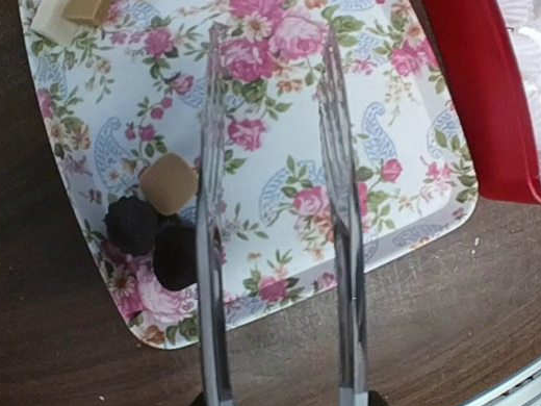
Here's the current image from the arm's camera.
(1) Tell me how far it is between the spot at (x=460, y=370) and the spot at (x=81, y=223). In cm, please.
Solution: 26.1 cm
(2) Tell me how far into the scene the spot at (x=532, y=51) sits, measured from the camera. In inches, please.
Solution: 6.8 in
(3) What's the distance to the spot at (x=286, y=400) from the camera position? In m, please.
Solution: 0.196 m
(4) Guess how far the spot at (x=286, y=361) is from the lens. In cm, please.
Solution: 19.4 cm
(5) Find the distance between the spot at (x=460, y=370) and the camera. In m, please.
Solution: 0.205 m
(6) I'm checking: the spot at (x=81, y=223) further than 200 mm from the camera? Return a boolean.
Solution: false
